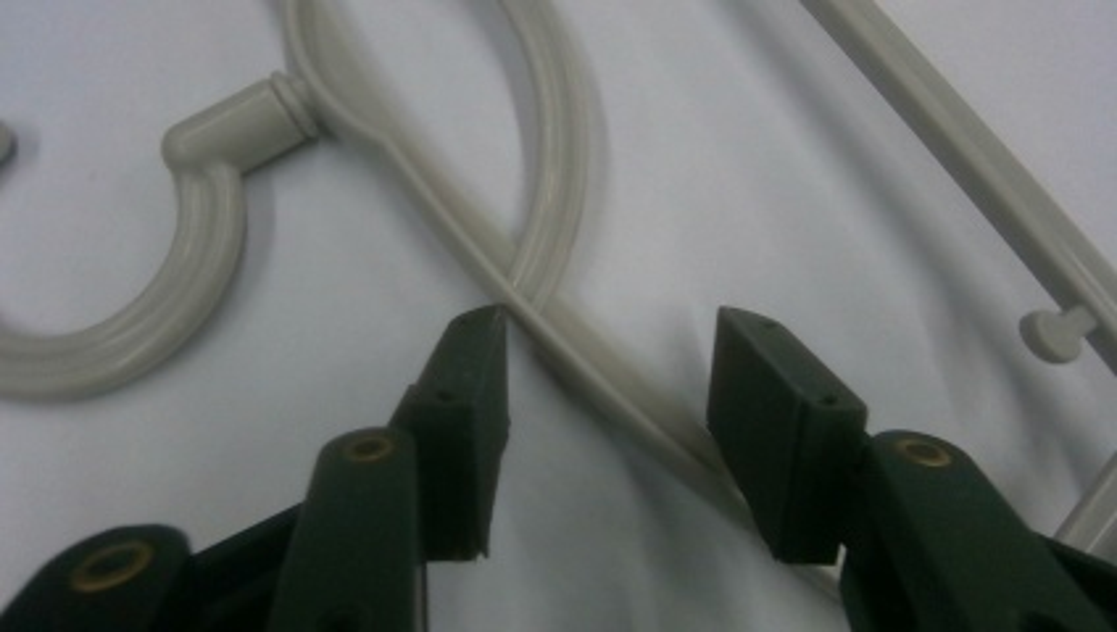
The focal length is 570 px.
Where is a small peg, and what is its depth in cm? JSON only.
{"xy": [1057, 330], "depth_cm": 11.5}
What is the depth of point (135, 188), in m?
0.115
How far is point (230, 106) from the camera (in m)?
0.112
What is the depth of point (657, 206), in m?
0.121
